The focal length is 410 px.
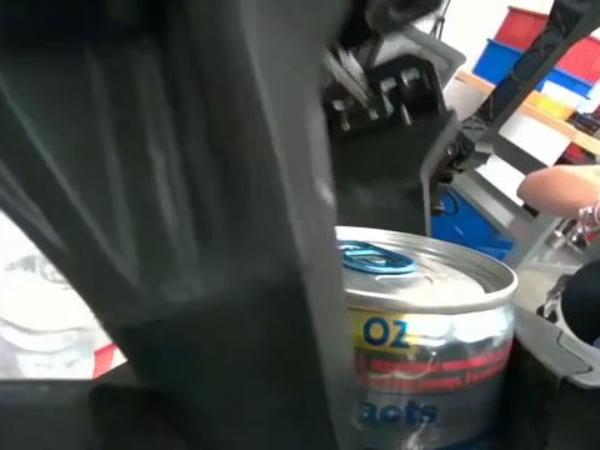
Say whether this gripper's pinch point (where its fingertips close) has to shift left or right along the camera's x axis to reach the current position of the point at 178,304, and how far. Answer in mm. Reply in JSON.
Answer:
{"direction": "left", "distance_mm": 27}

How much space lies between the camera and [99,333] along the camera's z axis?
0.15m

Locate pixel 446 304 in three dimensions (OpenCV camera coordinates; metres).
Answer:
(0.023, 0.012, 0.062)

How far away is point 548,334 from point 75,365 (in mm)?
153

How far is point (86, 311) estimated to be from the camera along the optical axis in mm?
156

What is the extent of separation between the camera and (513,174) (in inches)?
98.80

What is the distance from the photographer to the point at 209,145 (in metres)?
0.04

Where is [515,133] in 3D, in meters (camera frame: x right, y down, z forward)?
(1.342, -0.572, 2.485)

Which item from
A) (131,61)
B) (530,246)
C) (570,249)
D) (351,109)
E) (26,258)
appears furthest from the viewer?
(570,249)

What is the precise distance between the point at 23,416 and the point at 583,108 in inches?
98.40

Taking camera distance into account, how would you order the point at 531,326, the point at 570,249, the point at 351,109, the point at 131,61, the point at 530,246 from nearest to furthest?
the point at 131,61 → the point at 531,326 → the point at 351,109 → the point at 530,246 → the point at 570,249

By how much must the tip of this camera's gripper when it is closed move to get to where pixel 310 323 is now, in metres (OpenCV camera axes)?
(-0.011, -0.009, -0.063)

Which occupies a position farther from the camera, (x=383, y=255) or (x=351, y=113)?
(x=351, y=113)

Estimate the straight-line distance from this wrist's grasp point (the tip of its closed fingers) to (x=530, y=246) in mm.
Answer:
2165

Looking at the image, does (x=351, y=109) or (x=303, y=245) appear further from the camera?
(x=351, y=109)

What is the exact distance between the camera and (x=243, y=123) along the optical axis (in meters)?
0.04

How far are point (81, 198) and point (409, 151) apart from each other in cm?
11.1

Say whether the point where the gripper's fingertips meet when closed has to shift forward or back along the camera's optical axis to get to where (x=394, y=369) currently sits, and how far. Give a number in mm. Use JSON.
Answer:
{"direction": "back", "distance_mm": 48}

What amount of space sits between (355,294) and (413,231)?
0.08m

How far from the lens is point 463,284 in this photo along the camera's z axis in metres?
0.08

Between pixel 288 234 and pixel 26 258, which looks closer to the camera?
pixel 288 234

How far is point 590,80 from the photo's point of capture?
6.643 ft

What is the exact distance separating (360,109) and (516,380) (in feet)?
0.33

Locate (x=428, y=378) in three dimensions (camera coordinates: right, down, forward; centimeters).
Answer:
(2.0, 2.4, 6.2)

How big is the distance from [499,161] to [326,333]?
2861mm

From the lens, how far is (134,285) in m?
0.05

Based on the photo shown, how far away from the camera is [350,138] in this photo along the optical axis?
0.477ft
